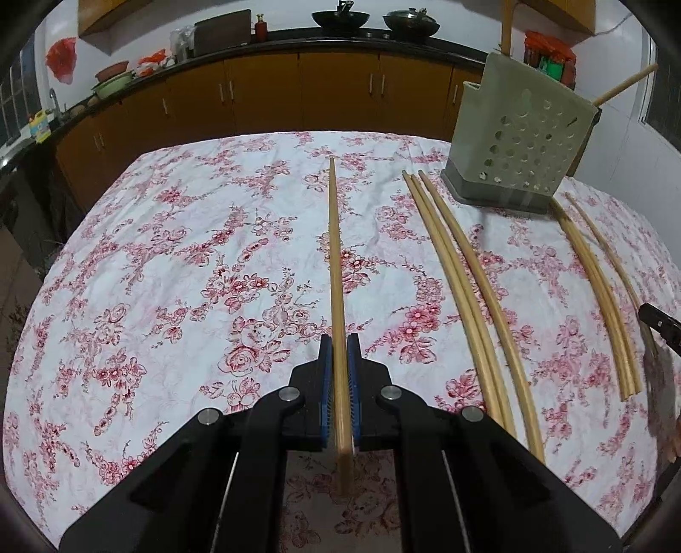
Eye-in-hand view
Which is more close to camera, the pale green perforated utensil holder seen at (x=519, y=141) or pixel (x=262, y=336)?
[1] pixel (x=262, y=336)
[2] the pale green perforated utensil holder seen at (x=519, y=141)
1

farther from camera: pixel (x=441, y=282) or pixel (x=324, y=198)?
[1] pixel (x=441, y=282)
[2] pixel (x=324, y=198)
2

The floral tablecloth seen at (x=191, y=255) is how far from the camera?
[1] 16.9 centimetres
[2] 11.5 centimetres
1

Depth reading at pixel (x=521, y=368)?
[1] 22.7 centimetres
[2] 11.8 centimetres
[3] 3.1 centimetres
[4] 6.1 centimetres
2

distance camera the long wooden chopstick seen at (x=336, y=255)
[1] 16.1 centimetres
[2] 7.6 centimetres
[3] 1.7 centimetres
[4] 3.6 centimetres
1

How far does the camera sit from pixel (x=187, y=212)?
[1] 20.1 centimetres
[2] 11.9 centimetres
1

